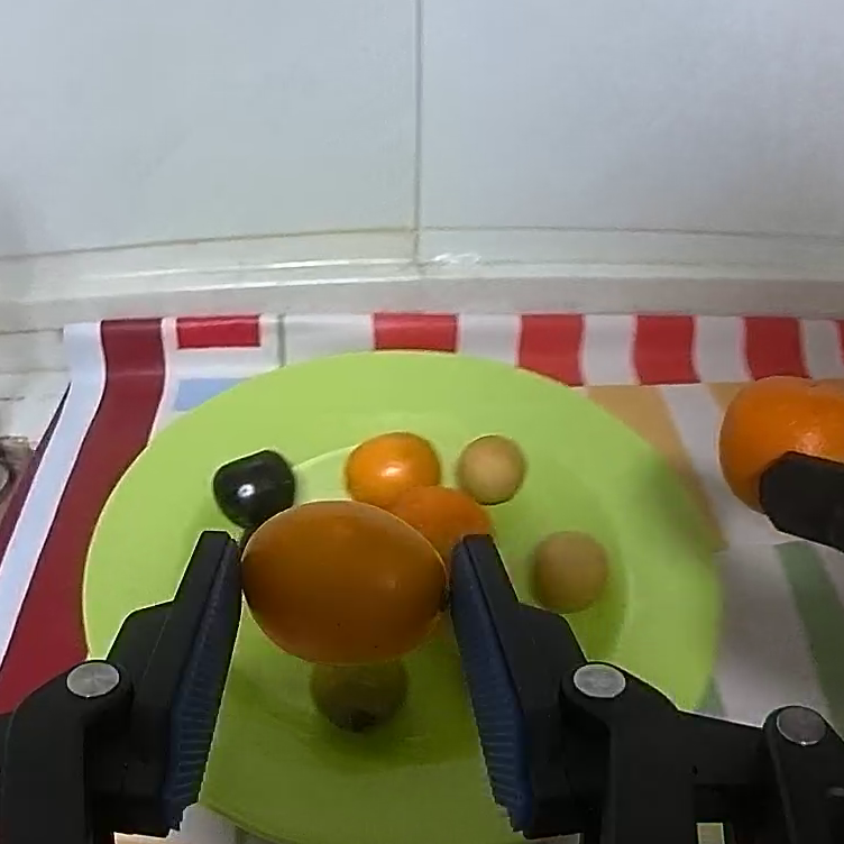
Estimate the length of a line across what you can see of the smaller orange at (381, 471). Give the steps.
Actual size ≈ 3.5 cm
Edges: (347, 489), (432, 446)
Size in the image = √((432 - 347)² + (489 - 446)²) = 95 px
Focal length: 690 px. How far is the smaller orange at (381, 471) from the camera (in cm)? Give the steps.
Distance from the camera = focal length · actual size / size in the image = 690 · 3.5 / 95 = 25.4 cm
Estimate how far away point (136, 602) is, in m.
0.21
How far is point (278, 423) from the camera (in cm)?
28.6
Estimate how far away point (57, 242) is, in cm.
32.5
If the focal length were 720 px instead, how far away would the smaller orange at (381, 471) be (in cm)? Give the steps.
Distance from the camera = focal length · actual size / size in the image = 720 · 3.5 / 95 = 26.5 cm
